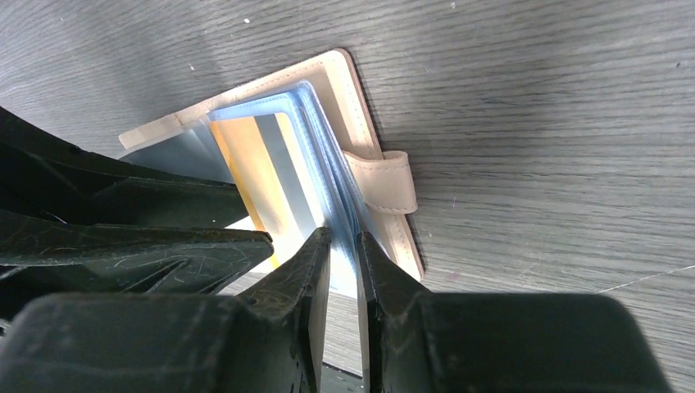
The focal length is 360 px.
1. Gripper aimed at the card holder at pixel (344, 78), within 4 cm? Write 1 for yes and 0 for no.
0
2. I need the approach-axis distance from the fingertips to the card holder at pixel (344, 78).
approx. 3.0 cm
